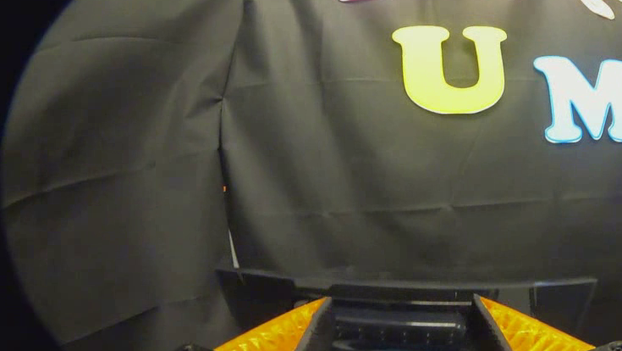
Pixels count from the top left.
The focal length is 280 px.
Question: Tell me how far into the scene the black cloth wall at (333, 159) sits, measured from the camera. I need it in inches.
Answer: 28.3 in.

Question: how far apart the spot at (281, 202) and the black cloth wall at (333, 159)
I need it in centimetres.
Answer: 18.4 cm.

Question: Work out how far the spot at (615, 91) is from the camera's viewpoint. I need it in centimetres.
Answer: 38.6 cm.

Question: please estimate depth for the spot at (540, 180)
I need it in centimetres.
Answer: 54.3 cm.

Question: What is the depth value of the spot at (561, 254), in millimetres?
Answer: 503 mm.

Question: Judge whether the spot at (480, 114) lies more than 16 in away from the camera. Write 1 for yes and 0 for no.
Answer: 1

